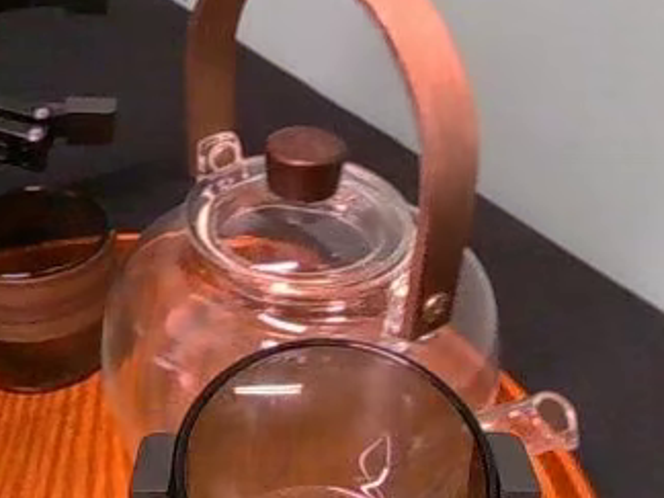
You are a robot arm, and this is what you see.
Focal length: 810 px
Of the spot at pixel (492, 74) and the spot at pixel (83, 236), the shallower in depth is the spot at pixel (83, 236).
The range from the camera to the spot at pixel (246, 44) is 0.70 m.
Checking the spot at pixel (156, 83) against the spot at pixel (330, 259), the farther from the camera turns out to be the spot at pixel (156, 83).
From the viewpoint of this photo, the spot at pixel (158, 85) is 0.61 m away.
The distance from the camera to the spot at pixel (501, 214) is 0.48 m.
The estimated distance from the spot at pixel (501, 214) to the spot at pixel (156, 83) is 0.29 m.
